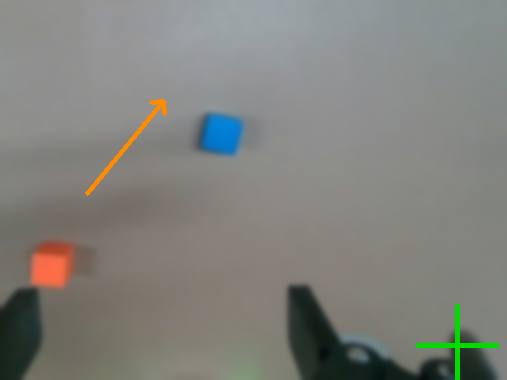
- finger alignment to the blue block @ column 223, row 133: Right by 6.0 centimetres / up by 1.8 centimetres.
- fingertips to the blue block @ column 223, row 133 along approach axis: 44.1 centimetres.
